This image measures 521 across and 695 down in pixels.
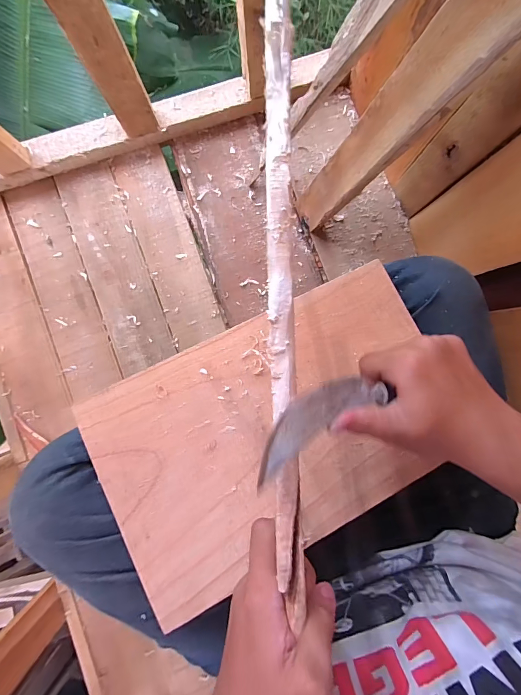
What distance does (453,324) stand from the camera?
0.369 m

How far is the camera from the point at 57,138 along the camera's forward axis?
1.785ft

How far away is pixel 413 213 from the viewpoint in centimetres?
55.3

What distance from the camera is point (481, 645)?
270mm

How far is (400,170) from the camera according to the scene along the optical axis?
1.735ft

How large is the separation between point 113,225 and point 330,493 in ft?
1.664

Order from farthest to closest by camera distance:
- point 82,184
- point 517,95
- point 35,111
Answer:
point 35,111 > point 82,184 > point 517,95

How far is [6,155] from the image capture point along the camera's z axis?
501 millimetres

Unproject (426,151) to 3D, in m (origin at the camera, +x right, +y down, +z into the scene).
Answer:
(0.221, -0.262, 0.448)

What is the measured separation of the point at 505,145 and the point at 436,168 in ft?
0.378

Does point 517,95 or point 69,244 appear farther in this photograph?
point 69,244

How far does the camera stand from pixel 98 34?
14.46 inches

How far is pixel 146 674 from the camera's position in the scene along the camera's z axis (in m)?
0.627

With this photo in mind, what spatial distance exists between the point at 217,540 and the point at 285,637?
112 mm

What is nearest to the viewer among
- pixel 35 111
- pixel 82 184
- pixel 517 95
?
pixel 517 95

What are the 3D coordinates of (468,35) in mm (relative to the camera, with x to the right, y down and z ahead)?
(155, -232, 238)

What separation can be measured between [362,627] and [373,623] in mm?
10

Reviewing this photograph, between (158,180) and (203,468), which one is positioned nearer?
(203,468)

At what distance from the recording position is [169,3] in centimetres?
182.3

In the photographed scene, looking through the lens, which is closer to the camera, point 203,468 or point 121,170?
point 203,468

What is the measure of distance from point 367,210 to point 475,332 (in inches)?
11.63

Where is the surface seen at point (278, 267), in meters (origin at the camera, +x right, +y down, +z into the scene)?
(0.011, -0.049, 0.212)

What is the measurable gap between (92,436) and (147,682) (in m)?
0.510
